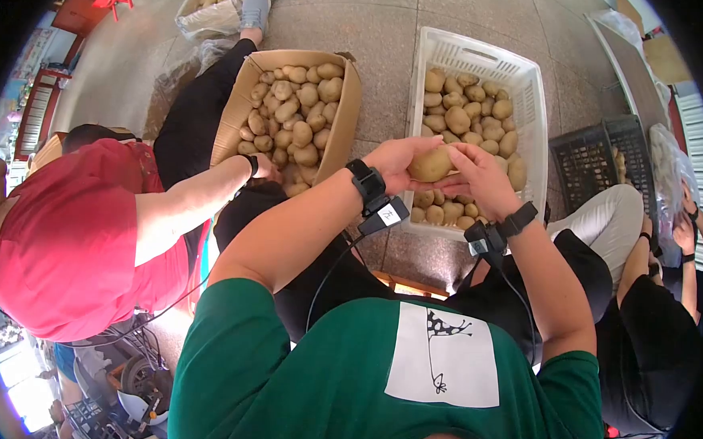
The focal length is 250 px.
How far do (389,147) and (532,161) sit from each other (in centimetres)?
39.7

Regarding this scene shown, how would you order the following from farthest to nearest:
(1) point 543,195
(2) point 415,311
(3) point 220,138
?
(3) point 220,138 > (1) point 543,195 > (2) point 415,311

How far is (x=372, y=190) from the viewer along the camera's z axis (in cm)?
30.8

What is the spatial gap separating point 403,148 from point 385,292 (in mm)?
271

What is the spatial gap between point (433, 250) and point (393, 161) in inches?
18.17

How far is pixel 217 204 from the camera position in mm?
401

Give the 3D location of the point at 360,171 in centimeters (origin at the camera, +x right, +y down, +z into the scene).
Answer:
(1.1, -6.0, 30.3)

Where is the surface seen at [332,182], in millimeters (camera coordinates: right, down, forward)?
(-24, -47, 305)

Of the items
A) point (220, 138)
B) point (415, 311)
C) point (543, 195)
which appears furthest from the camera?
point (220, 138)

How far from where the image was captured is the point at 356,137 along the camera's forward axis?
0.698 metres

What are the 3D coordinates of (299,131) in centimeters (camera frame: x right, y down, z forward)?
(-12.1, -20.7, 54.0)

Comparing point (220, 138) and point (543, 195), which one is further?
point (220, 138)

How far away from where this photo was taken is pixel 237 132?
0.624 metres

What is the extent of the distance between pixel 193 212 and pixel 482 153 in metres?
0.460

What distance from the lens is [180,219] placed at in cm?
33.0

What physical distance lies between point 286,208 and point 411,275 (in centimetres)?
51.7

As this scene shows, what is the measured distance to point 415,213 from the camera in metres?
0.493

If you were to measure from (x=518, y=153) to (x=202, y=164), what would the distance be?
0.790 meters

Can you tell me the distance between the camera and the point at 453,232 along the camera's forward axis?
0.435 metres

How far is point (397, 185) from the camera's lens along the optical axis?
1.126ft

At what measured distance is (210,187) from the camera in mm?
384
